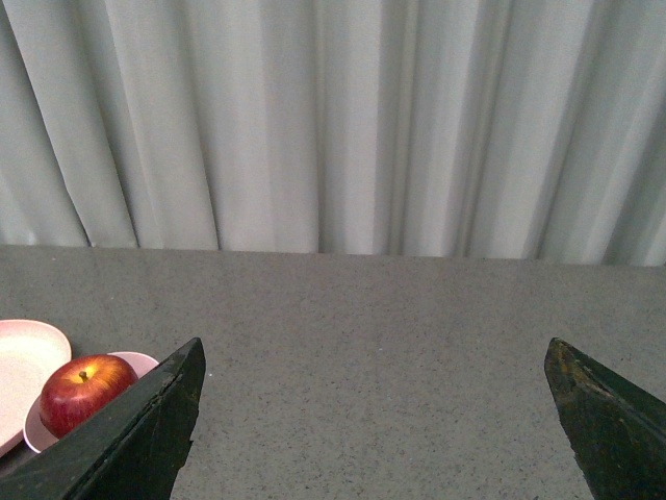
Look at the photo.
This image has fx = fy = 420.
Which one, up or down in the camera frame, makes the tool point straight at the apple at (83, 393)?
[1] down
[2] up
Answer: [1]
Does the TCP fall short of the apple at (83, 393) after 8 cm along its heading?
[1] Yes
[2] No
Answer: [1]
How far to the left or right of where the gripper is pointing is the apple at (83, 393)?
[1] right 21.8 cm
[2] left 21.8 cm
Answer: [2]
